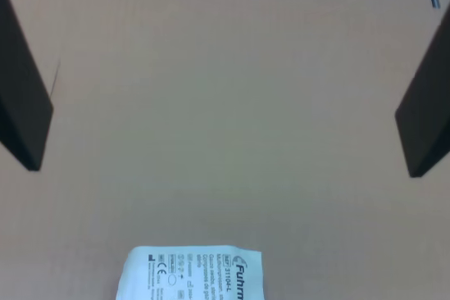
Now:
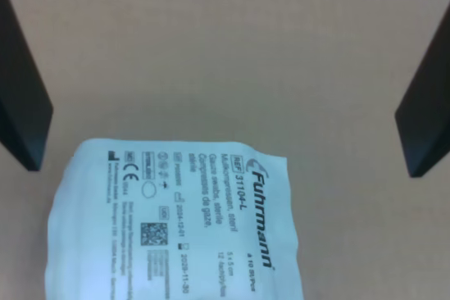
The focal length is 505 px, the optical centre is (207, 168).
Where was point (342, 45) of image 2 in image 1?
[311, 157]
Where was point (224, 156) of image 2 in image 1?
[218, 255]
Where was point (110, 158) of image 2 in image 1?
[149, 259]
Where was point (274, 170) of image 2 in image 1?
[252, 261]
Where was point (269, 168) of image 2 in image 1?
[248, 260]
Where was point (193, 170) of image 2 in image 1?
[199, 265]
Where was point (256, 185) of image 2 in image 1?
[238, 274]
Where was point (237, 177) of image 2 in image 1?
[226, 269]
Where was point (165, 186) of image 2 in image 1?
[181, 277]
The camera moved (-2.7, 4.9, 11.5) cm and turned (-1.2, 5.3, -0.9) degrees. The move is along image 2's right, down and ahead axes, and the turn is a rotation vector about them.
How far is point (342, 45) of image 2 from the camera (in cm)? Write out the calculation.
Match in image 1: (311, 157)
Lens distortion: small
Without the rotation = (311, 157) rotated by (1.2, -5.3, 0.9) degrees = (263, 148)
Disparity in y = 148 - 45 = 103 px
Pixels from centre = 148 - 168 = -20 px
Depth = (focal length × move down - pixels from centre × move ahead) / disparity = (505 × 4.9 - (-20) × 11.5) / 103 = (2474.5 - (-230)) / 103 = 2704.5 / 103 = 26.3 cm
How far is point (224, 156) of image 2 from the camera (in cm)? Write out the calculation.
Match in image 1: (218, 255)
Lens distortion: small
Without the rotation = (218, 255) rotated by (1.2, -5.3, 0.9) degrees = (170, 244)
Disparity in y = 244 - 156 = 88 px
Pixels from centre = 244 - 168 = 76 px
Depth = (focal length × move down - pixels from centre × move ahead) / disparity = (505 × 4.9 - 76 × 11.5) / 88 = (2474.5 - 874) / 88 = 1600.5 / 88 = 18.2 cm
